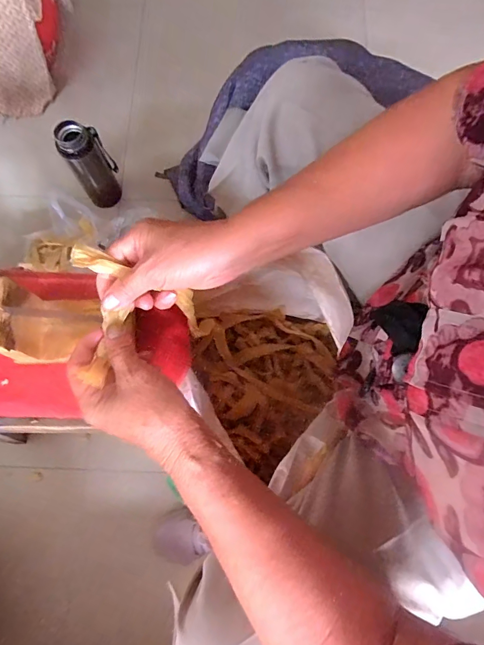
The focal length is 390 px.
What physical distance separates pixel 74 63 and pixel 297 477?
3.453 ft

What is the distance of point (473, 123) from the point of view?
10.18 inches

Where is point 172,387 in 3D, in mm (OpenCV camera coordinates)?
(-54, 50, 302)

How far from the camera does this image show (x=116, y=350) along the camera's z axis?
30.8 cm

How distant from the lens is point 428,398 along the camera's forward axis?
25.8 centimetres

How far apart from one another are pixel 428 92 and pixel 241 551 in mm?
353

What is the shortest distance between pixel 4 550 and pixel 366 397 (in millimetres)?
740

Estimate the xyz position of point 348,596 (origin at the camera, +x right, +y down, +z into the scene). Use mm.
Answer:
(72, 186, 263)

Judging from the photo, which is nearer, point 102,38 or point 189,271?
point 189,271

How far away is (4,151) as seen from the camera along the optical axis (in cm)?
93.1

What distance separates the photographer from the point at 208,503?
0.895 ft

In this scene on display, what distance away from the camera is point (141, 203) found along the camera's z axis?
0.94 metres

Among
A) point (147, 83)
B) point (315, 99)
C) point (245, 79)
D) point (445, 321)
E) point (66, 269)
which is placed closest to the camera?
point (445, 321)

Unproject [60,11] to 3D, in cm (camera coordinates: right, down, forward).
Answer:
(-41.0, -70.4, 87.8)

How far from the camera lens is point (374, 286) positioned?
1.590 ft

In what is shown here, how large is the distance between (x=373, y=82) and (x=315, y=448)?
0.59m

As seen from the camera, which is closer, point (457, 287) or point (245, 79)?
point (457, 287)

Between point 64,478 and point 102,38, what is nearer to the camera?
point 64,478

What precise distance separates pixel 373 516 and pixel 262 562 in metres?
0.14

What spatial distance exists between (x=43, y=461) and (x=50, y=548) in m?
0.17

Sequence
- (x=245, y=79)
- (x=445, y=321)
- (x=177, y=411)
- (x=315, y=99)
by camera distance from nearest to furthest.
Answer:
1. (x=445, y=321)
2. (x=177, y=411)
3. (x=315, y=99)
4. (x=245, y=79)

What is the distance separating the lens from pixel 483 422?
0.22 meters

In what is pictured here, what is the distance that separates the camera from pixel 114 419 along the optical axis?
0.29 metres
